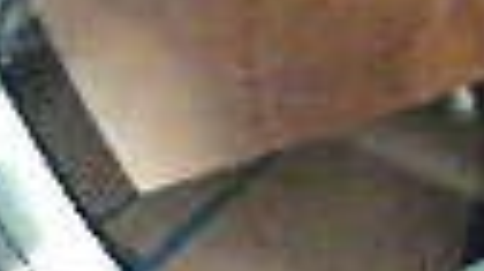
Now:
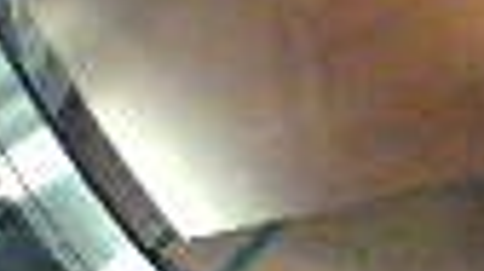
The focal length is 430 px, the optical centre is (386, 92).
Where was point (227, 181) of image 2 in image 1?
[191, 131]
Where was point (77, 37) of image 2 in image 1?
out of view
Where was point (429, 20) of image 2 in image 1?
out of view
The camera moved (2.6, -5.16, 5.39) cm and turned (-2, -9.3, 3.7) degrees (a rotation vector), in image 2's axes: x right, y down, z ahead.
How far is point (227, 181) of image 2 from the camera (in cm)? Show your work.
In image 1: (191, 131)
Lens distortion: too large to triangulate
Depth ≈ 38.5 cm
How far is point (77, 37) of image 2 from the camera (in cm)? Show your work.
In image 1: out of view, so can't triangulate
Depth ≈ 40.6 cm
